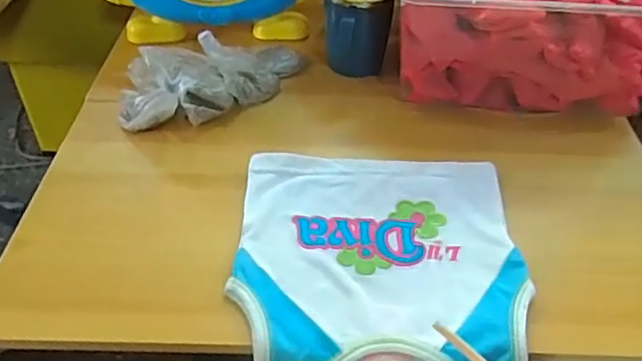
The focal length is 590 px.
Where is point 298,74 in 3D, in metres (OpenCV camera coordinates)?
(-0.026, -0.123, 0.683)

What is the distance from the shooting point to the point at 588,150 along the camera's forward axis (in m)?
0.612

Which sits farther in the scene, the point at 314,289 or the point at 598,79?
the point at 598,79

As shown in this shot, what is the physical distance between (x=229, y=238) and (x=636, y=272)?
1.220 ft

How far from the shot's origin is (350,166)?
0.567 meters

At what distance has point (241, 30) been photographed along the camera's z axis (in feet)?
2.470

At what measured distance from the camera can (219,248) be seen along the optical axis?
0.504 metres

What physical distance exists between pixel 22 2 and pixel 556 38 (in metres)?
0.869

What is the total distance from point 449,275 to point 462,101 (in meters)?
0.223

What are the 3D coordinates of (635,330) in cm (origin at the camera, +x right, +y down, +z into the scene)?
(27.8, 13.3, 52.7)

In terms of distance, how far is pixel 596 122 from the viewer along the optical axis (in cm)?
63.4

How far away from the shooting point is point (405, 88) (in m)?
0.632

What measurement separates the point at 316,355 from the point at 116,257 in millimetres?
186

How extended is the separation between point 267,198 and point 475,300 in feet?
0.651

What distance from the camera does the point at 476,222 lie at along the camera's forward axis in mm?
519

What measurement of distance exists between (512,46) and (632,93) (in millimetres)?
146

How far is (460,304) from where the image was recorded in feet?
1.516

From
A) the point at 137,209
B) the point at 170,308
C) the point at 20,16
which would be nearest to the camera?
the point at 170,308

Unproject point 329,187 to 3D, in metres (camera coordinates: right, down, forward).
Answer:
(0.008, 0.007, 0.549)

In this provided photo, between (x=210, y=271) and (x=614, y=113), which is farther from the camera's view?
(x=614, y=113)

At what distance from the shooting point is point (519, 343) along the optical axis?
434 mm

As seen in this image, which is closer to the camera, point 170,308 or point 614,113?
point 170,308

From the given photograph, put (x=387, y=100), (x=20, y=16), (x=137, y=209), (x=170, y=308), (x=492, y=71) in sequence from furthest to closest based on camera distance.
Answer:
1. (x=20, y=16)
2. (x=387, y=100)
3. (x=492, y=71)
4. (x=137, y=209)
5. (x=170, y=308)
